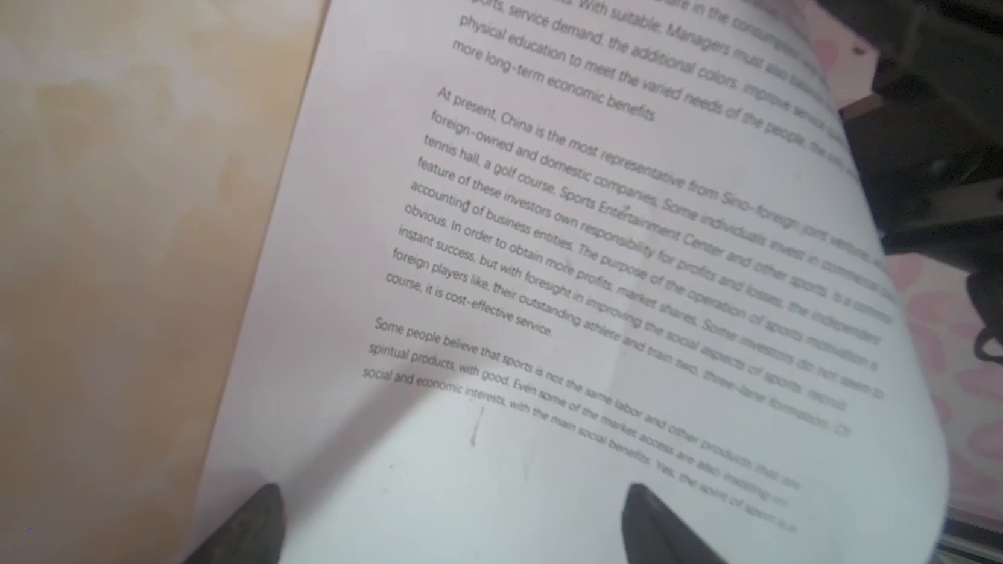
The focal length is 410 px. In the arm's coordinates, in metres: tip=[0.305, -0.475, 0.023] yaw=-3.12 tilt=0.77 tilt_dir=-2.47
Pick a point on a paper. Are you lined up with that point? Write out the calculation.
Paper: pixel (573, 295)
Spot straight below the gripper: (407, 480)
Offset right in the picture ≈ 0.046 m
Offset up in the picture ≈ 0.044 m
Picture right, in the arm's axes = (cos(yaw), sin(yaw)) = (cos(-3.12), sin(-3.12)) = (-1.000, -0.022)
Picture up, in the arm's axes = (-sin(yaw), cos(yaw)) = (0.022, -1.000)
Move = offset right * picture right + offset up * picture up = 0.046 * (-1.000, -0.022) + 0.044 * (0.022, -1.000) = (-0.045, -0.045) m
Target = tip + move = (0.305, -0.475) + (-0.045, -0.045) = (0.260, -0.520) m
Distance to move = sqrt((-0.045)^2 + (-0.045)^2) = 0.064 m
Lined up (within 0.02 m)? 0.064 >= 0.02, so no
